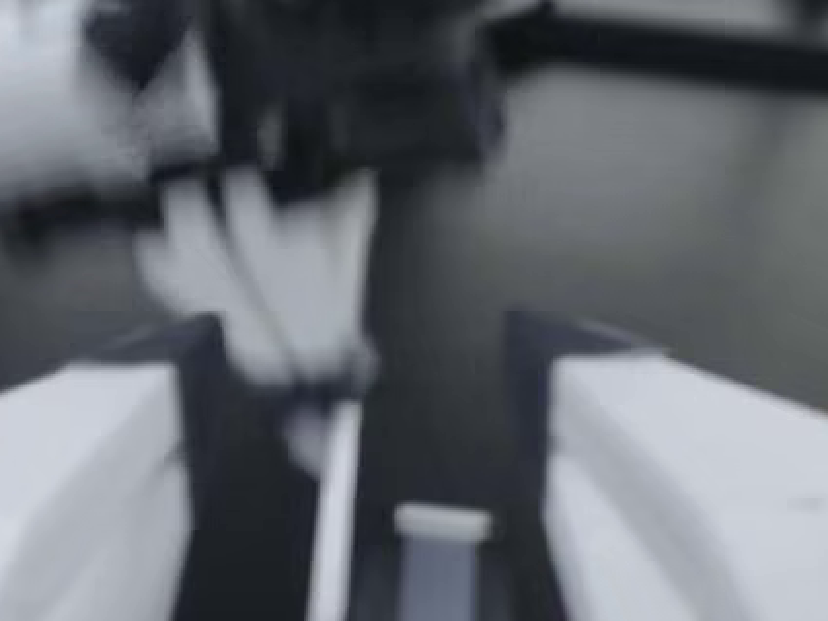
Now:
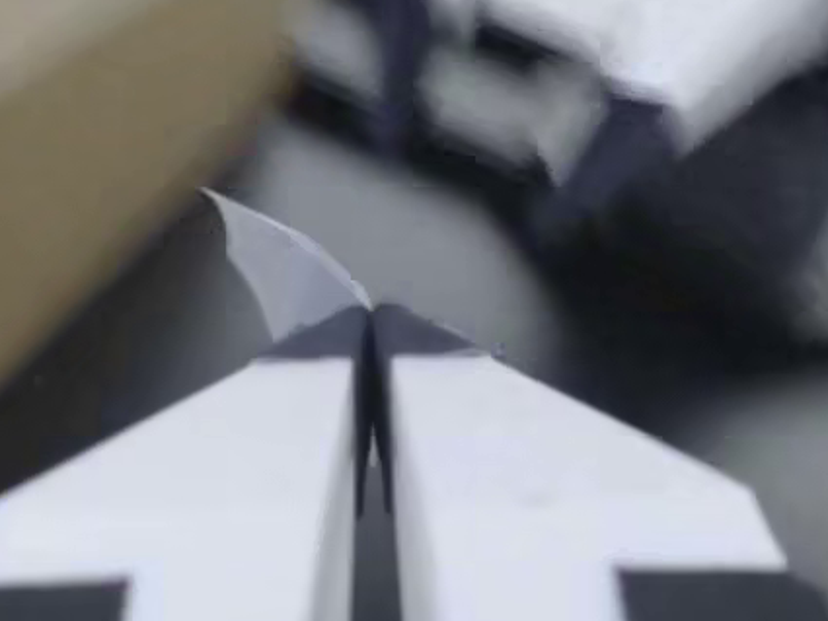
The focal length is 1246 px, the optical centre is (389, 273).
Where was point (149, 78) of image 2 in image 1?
out of view
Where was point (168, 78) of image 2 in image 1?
out of view
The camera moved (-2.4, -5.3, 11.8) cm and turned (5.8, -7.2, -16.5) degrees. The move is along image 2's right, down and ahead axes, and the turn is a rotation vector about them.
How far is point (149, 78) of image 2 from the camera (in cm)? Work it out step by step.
In image 1: out of view, so can't triangulate
Depth by eye ≈ 46.7 cm
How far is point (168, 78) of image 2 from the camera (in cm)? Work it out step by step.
In image 1: out of view, so can't triangulate
Depth by eye ≈ 48.7 cm
